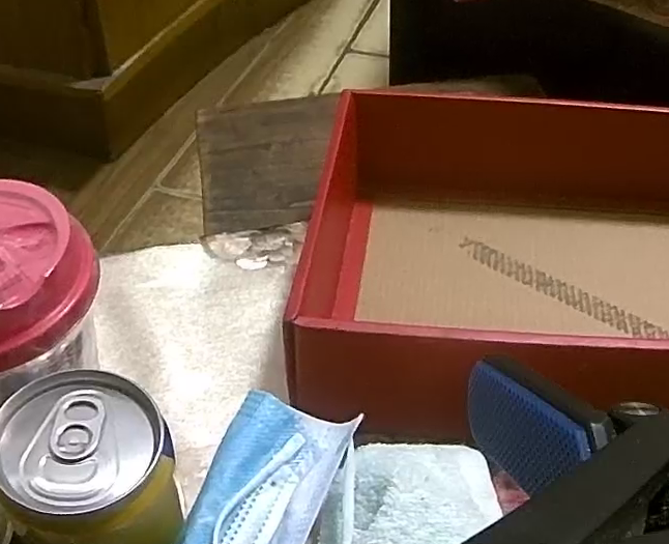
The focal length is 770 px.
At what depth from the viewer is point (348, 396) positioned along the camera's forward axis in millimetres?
333

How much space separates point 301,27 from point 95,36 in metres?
0.47

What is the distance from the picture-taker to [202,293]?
40.8 cm

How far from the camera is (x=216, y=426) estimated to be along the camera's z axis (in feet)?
1.15

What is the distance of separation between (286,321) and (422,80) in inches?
14.65

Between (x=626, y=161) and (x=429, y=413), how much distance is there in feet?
0.69

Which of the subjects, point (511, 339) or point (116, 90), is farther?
point (116, 90)

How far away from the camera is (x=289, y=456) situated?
9.51 inches

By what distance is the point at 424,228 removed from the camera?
0.45 m

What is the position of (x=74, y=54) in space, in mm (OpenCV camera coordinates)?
(-293, -245, 817)

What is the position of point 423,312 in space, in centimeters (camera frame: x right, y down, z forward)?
(4.6, 2.1, 40.2)

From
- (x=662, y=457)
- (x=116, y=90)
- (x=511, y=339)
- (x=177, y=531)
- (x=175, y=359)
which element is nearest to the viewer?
(x=662, y=457)

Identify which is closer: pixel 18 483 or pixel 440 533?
pixel 18 483

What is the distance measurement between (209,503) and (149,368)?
0.16 m

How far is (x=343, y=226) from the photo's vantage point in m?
0.42

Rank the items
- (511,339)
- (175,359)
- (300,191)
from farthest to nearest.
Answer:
(300,191) > (175,359) > (511,339)

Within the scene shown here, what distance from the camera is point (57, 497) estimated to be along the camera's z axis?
7.76 inches

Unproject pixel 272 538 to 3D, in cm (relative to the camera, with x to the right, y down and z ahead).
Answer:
(-1.7, 8.3, 23.0)

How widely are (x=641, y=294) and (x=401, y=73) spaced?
12.07 inches

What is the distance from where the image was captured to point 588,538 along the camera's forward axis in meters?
0.07

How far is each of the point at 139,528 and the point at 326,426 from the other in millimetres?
74

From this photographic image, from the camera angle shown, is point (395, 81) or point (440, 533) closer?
point (440, 533)

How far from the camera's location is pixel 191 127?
3.252ft
